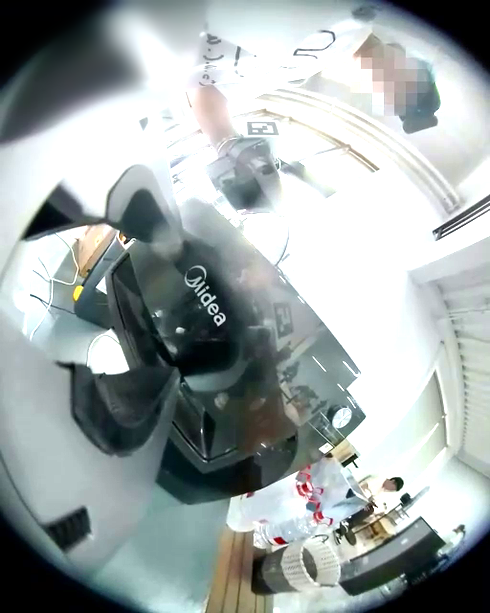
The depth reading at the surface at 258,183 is 17.8 cm.
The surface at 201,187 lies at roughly 172.2 cm from the camera.
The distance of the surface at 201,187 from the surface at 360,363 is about 287.4 cm.
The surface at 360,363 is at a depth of 102.3 cm.
